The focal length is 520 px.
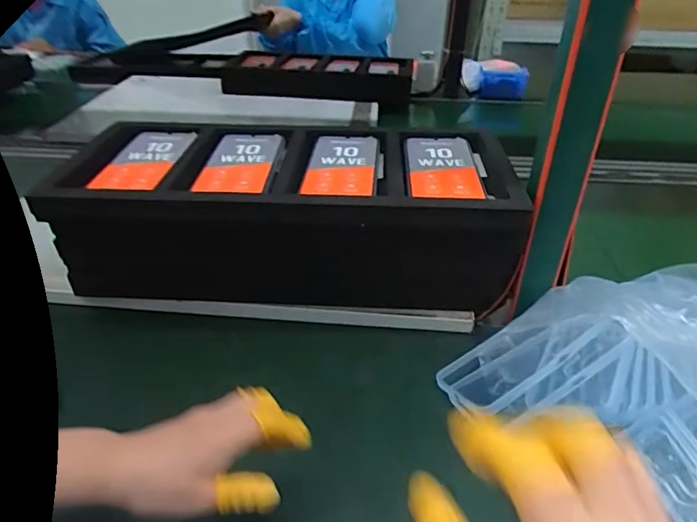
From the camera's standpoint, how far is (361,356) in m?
0.559

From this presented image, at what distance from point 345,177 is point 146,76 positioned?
1083 millimetres

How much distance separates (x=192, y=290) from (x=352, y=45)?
1083 mm

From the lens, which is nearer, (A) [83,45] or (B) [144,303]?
(B) [144,303]

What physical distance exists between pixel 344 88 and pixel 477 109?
0.367 metres

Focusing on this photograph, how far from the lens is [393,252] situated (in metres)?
0.537

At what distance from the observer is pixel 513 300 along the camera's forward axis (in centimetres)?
59.5

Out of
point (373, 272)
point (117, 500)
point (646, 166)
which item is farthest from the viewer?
point (646, 166)

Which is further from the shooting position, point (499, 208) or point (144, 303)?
point (144, 303)

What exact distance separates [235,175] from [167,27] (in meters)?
1.769

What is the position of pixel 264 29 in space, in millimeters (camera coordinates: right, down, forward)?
(-241, -666, 1498)

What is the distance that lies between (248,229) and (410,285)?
0.189 meters

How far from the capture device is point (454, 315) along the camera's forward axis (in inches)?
24.01

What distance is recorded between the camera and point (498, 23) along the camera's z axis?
2116 millimetres

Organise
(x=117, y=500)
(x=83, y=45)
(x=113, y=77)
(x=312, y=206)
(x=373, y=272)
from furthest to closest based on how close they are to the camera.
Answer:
(x=83, y=45) > (x=113, y=77) > (x=373, y=272) > (x=312, y=206) > (x=117, y=500)

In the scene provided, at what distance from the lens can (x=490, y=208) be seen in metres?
0.491

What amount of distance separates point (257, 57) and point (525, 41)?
1264 mm

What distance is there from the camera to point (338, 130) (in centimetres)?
66.1

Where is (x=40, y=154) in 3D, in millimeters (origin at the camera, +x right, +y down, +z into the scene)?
(-604, -210, 1023)

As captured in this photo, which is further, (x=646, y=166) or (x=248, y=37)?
(x=248, y=37)

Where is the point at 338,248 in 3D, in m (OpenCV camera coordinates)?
(-0.010, -0.013, 0.533)

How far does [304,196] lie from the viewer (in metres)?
0.495

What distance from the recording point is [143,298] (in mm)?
616
